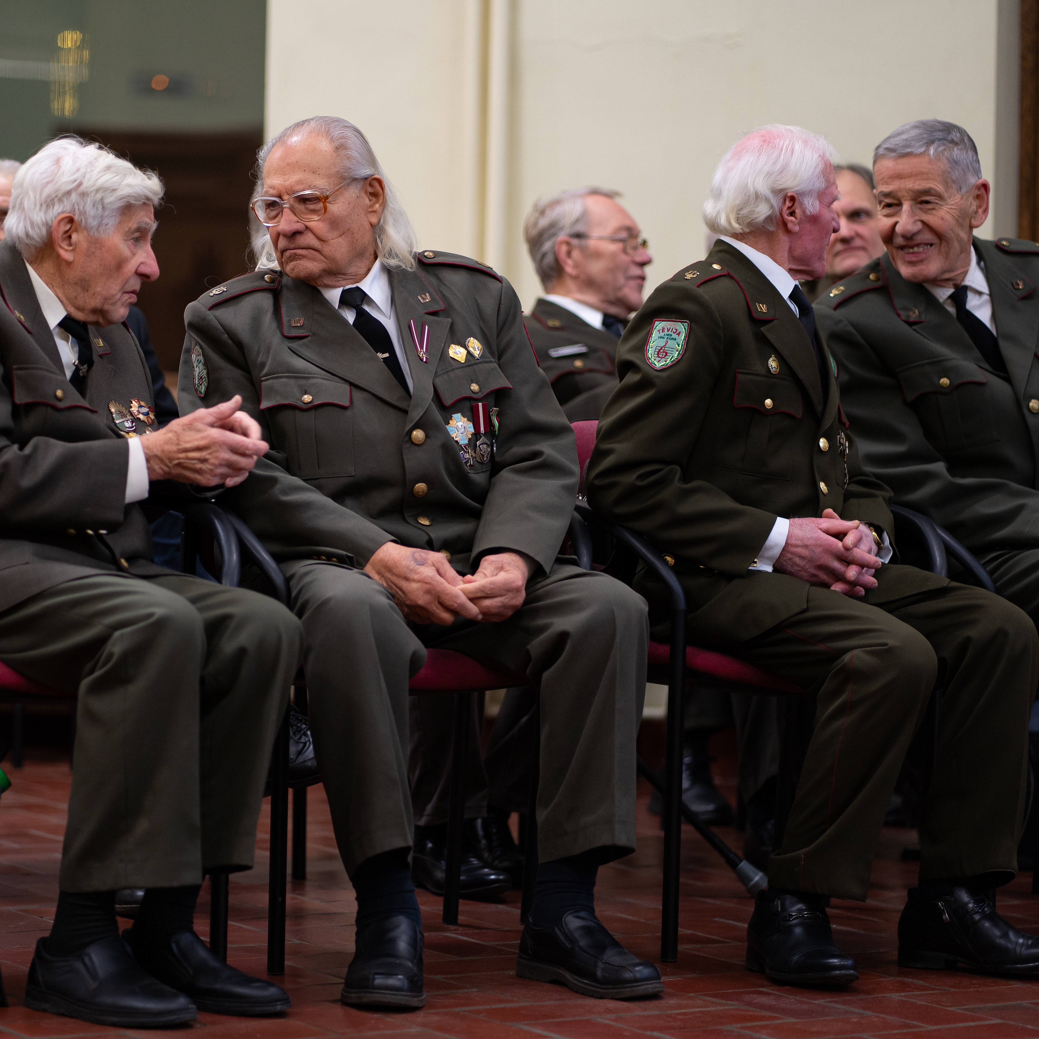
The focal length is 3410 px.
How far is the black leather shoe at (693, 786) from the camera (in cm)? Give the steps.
Edge pixels: (706, 737), (706, 823)
Actual span across the line of sight ≈ 23.1 cm
Span in the image = 823 - 737 = 86 px
Distance = focal length * actual span / span in the image = 3410 * 23.1 / 86 = 915.9 cm
